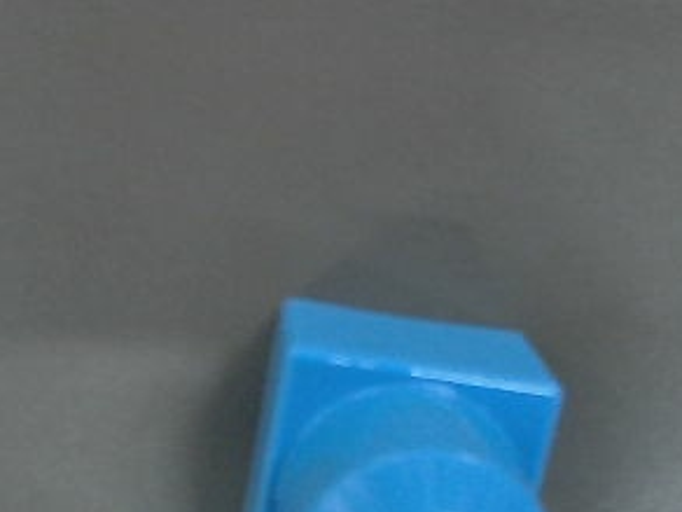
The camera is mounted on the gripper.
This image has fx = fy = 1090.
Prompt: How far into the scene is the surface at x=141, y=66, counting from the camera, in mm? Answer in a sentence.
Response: The surface at x=141, y=66 appears at a camera distance of 128 millimeters.

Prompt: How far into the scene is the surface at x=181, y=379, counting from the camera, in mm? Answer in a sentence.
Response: The surface at x=181, y=379 appears at a camera distance of 139 millimeters.

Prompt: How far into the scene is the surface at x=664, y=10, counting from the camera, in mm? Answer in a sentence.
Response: The surface at x=664, y=10 appears at a camera distance of 132 millimeters.

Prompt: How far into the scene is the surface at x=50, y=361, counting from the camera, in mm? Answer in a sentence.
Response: The surface at x=50, y=361 appears at a camera distance of 137 millimeters.

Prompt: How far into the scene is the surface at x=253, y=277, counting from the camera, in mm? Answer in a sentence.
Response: The surface at x=253, y=277 appears at a camera distance of 137 millimeters.

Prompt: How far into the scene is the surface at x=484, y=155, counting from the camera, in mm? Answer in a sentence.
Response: The surface at x=484, y=155 appears at a camera distance of 135 millimeters.

